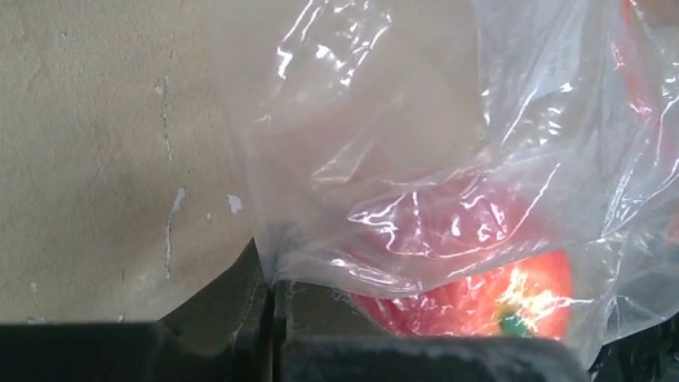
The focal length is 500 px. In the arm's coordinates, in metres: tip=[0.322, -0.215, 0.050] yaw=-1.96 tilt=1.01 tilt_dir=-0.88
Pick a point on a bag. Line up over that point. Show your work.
Bag: pixel (460, 25)
Going straight down, the gripper lands at: (219, 220)
Offset right in the image ≈ 0.105 m
Offset up in the image ≈ 0.081 m
Image right, in the arm's axes = (cos(yaw), sin(yaw)) = (cos(-1.96), sin(-1.96)) = (-0.379, -0.925)
Image up, in the arm's axes = (-sin(yaw), cos(yaw)) = (0.925, -0.379)
Move = offset right × image right + offset up × image up = 0.105 × (-0.379, -0.925) + 0.081 × (0.925, -0.379) = (0.035, -0.128) m
Target = tip + move = (0.322, -0.215) + (0.035, -0.128) = (0.357, -0.343) m
Distance to move = √(0.035² + (-0.128)²) = 0.133 m
Lined up to begin with (within 0.02 m)? 0.133 ≥ 0.02, so no
